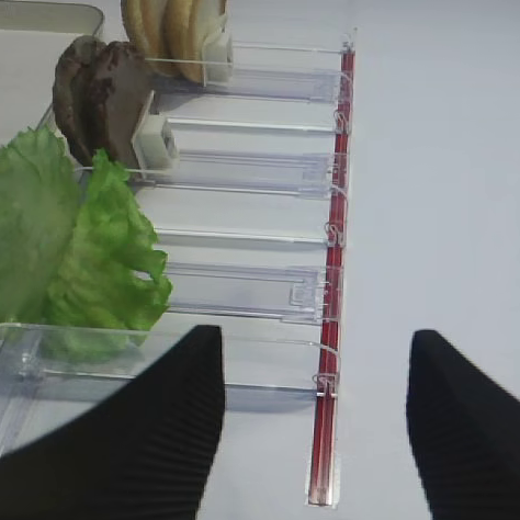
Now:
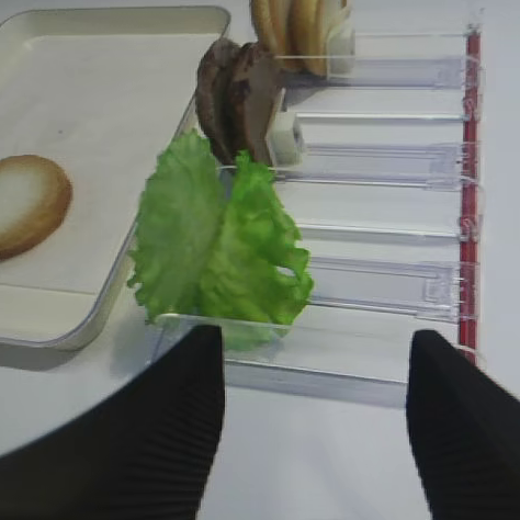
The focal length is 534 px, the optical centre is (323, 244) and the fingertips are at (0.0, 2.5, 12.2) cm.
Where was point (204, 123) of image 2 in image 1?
[62, 121]
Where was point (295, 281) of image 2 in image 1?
[153, 285]
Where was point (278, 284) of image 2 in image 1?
[134, 289]
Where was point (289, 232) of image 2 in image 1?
[145, 233]
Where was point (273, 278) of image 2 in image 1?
[129, 282]
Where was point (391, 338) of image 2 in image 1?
[256, 343]
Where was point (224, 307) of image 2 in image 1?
[75, 315]
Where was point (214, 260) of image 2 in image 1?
[65, 265]
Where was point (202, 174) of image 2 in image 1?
[53, 173]
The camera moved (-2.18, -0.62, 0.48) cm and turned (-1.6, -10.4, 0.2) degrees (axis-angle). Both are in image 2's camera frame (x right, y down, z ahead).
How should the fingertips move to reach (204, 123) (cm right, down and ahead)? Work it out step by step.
Same point in image 1: (62, 121)
Lens distortion: small
Without the rotation = (62, 121) rotated by (1.6, 10.4, -0.2) degrees = (172, 115)
Shift in x = 172 − 204 = -32 px
Pixels from centre = 172 − 323 = -151 px
Depth = (focal length × move right − pixels from centre × move ahead) ÷ shift = (534 × (-2.18) − (-151) × 0.48) ÷ (-32) = (-1164.12 − (-72.48)) ÷ (-32) = -1091.64 ÷ (-32) = 34.1 cm
Right of the camera = (x − centre x) × depth ÷ focal length = (204 − 323) × 34.1 ÷ 534 = -7.6 cm
Down from the camera = (y − centre y) × depth ÷ focal length = (123 − 244) × 34.1 ÷ 534 = -7.7 cm
From the fingertips = (right, down, depth) − fingertips = (-7.6, -7.7, 34.1) − (0.0, 2.5, 12.2) = (-7.6, -10.2, 21.9) cm
If I closed now, would that point be between the fingertips? no
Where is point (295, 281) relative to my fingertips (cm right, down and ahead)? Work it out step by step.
Same point in image 1: (153, 285)
Lens distortion: small
Without the rotation = (153, 285) rotated by (1.6, 10.4, -0.2) degrees = (255, 269)
Shift in x = 255 − 295 = -40 px
Pixels from centre = 255 − 323 = -68 px
Depth = (focal length × move right − pixels from centre × move ahead) ÷ shift = (534 × (-2.18) − (-68) × 0.48) ÷ (-40) = (-1164.12 − (-32.64)) ÷ (-40) = -1131.48 ÷ (-40) = 28.3 cm
Right of the camera = (x − centre x) × depth ÷ focal length = (295 − 323) × 28.3 ÷ 534 = -1.5 cm
Down from the camera = (y − centre y) × depth ÷ focal length = (281 − 244) × 28.3 ÷ 534 = 2.0 cm
From the fingertips = (right, down, depth) − fingertips = (-1.5, 2.0, 28.3) − (0.0, 2.5, 12.2) = (-1.5, -0.5, 16.1) cm
If I closed now, would that point be between the fingertips? no
